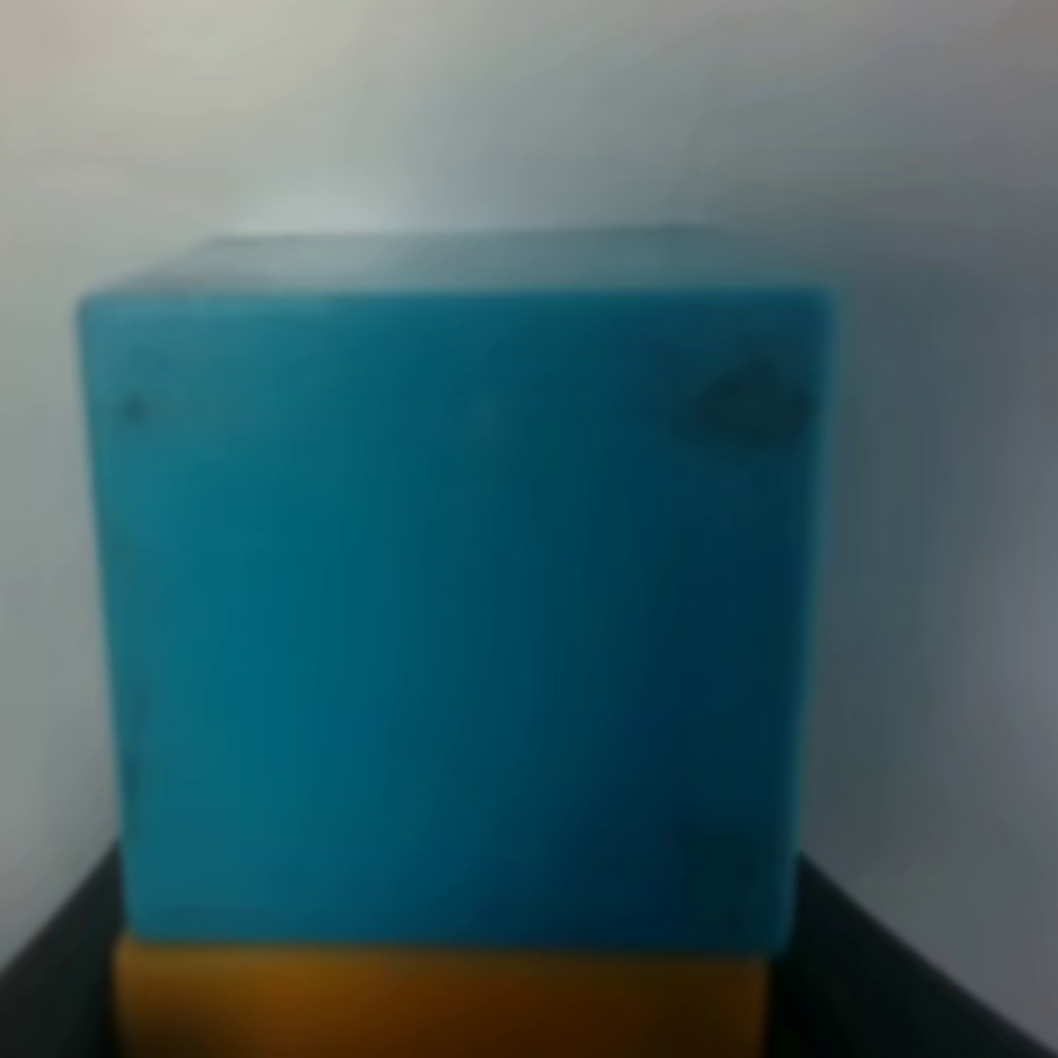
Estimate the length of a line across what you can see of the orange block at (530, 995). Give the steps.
True span: about 4.3 cm
Opposite edges: (113, 995), (765, 995)
Span in pixels = 765 - 113 = 652 px
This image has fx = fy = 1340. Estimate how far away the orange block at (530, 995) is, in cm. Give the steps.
Distance = focal length * true span / span in pixels = 1340 * 4.3 / 652 = 8.8 cm
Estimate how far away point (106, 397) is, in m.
0.079
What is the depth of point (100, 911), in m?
0.098
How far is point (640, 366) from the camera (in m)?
0.077
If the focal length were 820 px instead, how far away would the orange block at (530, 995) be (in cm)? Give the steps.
Distance = focal length * true span / span in pixels = 820 * 4.3 / 652 = 5.4 cm
